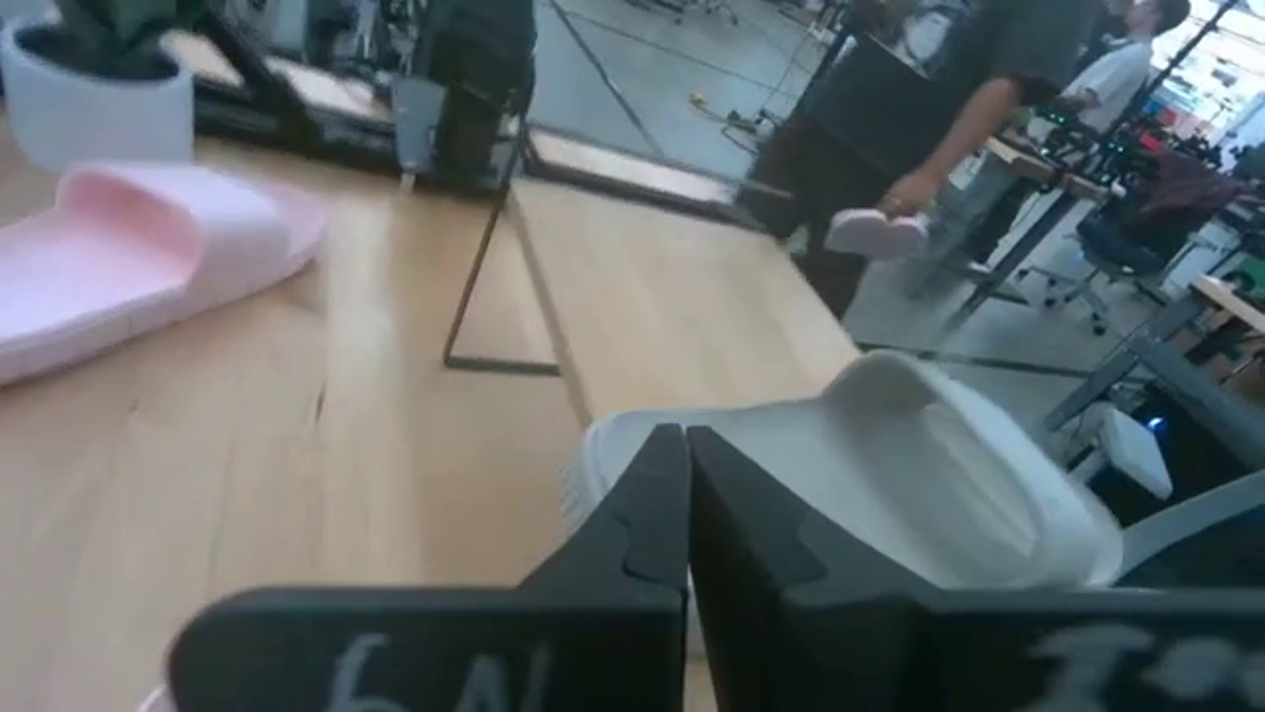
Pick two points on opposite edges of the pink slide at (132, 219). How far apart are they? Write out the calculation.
Physical size ≈ 9.5 cm
Edges: (112, 165), (171, 320)
Apparent size = √((171 − 112)² + (320 − 165)²) = 166 px
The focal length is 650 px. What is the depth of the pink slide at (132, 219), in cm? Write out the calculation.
Depth = focal length × physical size ÷ apparent size = 650 × 9.5 ÷ 166 = 37.2 cm
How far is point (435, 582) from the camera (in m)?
0.33
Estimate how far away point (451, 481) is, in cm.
38.5
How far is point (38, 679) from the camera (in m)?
0.24
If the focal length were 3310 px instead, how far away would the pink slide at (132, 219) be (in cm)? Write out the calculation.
Depth = focal length × physical size ÷ apparent size = 3310 × 9.5 ÷ 166 = 189.4 cm
